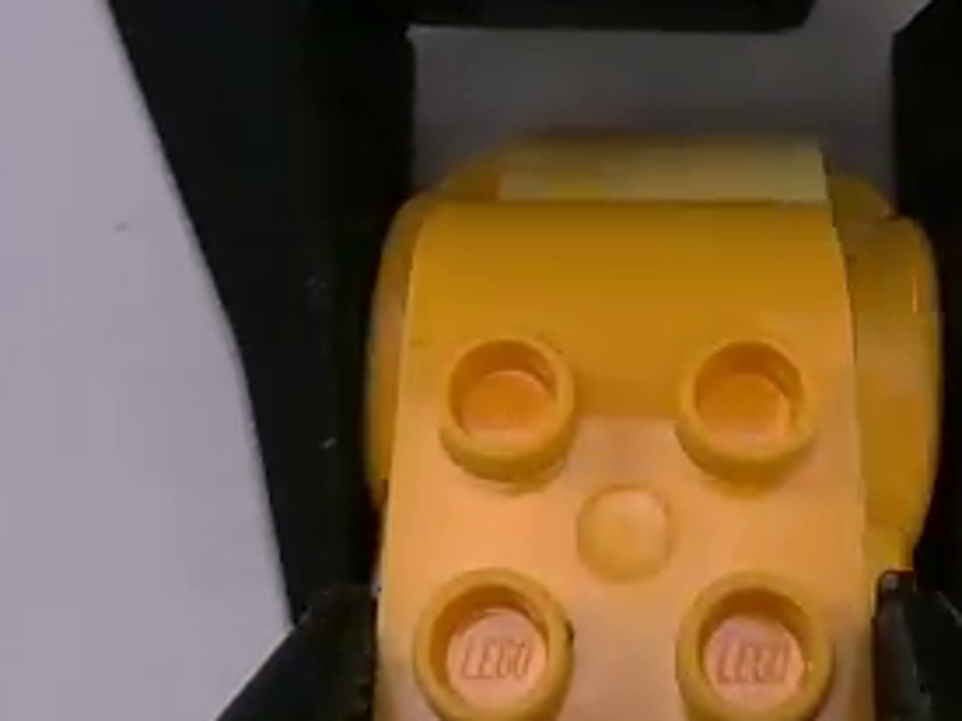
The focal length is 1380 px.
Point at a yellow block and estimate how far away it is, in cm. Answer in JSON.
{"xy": [655, 355], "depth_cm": 9.3}
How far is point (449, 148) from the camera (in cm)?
18.4
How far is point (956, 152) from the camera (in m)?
0.130
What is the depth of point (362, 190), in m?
0.130
